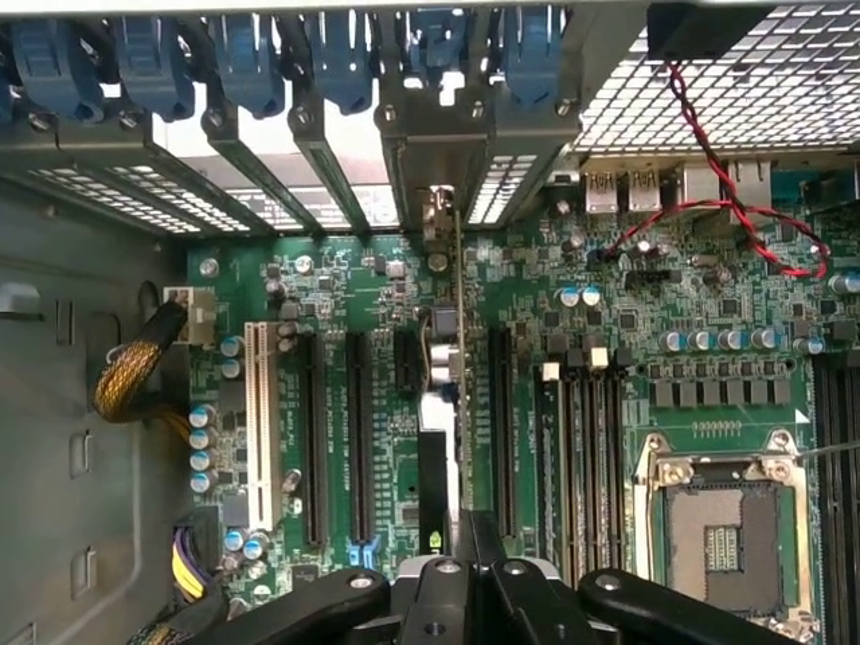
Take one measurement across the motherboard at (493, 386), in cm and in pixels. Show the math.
True size ≈ 27.6 cm
Endpoints: (190, 367), (815, 408)
Size in the image = sqrt((815 - 190)^2 + (408 - 367)^2) = 626 px
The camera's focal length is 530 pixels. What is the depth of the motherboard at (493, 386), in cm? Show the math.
Depth = focal length * true size / size in the image = 530 * 27.6 / 626 = 23.4 cm
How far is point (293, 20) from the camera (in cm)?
11.0
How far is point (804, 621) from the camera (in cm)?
22.8
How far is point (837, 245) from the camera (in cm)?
23.4
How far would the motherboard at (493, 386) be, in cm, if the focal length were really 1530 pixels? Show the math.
Depth = focal length * true size / size in the image = 1530 * 27.6 / 626 = 67.5 cm
